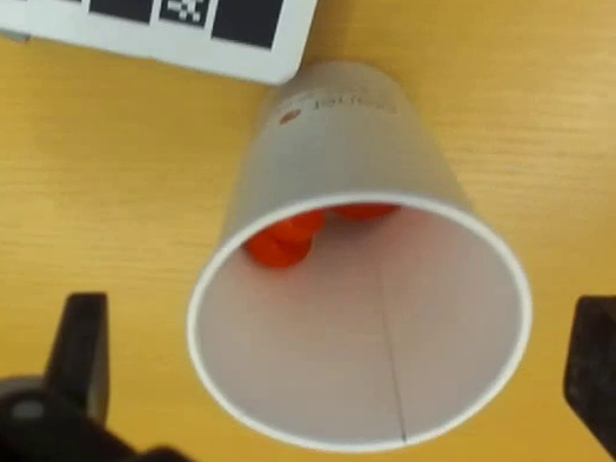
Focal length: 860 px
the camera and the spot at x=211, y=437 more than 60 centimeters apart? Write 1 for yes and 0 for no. 0
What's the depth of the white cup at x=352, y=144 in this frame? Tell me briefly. It's about 23.6 centimeters away.
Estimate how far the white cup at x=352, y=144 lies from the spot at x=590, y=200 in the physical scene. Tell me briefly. My estimate is 14.3 centimeters.
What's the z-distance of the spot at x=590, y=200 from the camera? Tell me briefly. Roughly 34.4 centimeters from the viewpoint.
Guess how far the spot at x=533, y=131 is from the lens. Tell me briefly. Estimated at 32.5 centimeters.
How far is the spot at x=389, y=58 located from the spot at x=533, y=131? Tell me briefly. 6.0 centimeters
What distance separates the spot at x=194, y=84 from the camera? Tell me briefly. Looks like 30.8 centimeters.
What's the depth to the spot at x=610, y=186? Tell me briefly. Its depth is about 34.0 centimeters.
